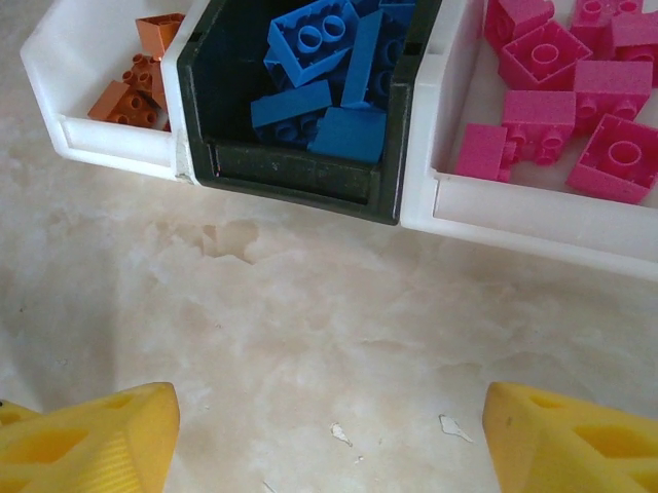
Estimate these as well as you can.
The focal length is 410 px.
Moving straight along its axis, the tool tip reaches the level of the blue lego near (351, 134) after 148 mm.
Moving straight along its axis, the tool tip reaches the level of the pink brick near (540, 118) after 127 mm.
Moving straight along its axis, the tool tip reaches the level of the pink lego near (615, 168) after 111 mm.
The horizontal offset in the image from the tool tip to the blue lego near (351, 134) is 11 mm right.
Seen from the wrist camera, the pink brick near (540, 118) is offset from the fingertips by 99 mm right.
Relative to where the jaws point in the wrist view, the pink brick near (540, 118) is 47 mm up.
